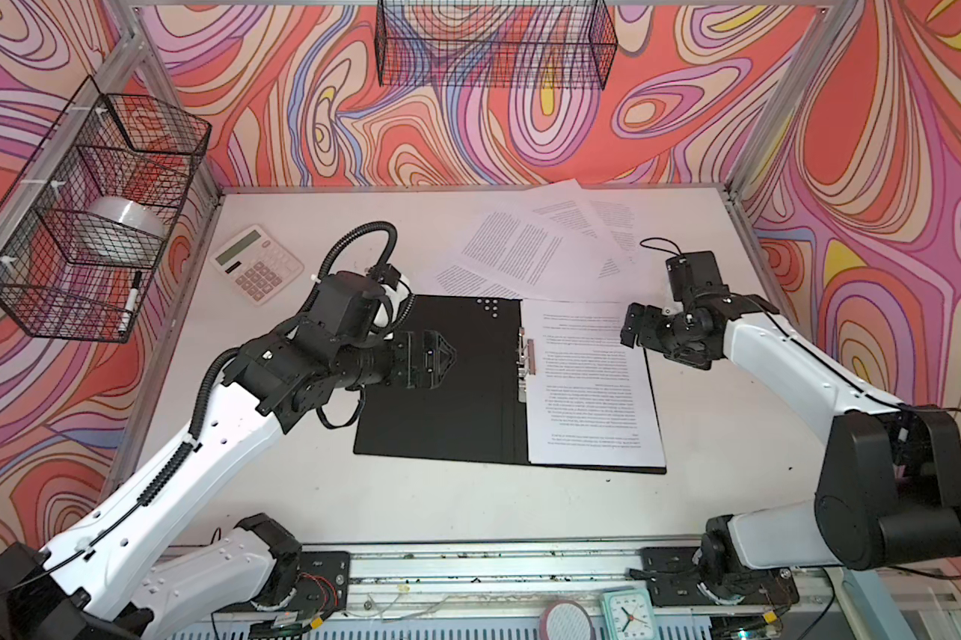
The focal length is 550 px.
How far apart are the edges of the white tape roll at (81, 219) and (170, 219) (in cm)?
10.2
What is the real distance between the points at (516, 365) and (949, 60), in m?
0.76
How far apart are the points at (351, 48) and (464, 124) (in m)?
0.28
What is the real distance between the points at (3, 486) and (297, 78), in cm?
77.4
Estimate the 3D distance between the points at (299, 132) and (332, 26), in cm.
25.5
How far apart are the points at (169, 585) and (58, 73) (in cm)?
69.6
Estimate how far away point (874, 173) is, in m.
0.87
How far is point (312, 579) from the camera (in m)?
0.74
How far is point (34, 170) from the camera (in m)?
0.73
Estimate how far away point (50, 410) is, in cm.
76.6
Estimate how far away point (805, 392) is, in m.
0.52
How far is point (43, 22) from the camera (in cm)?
75.7
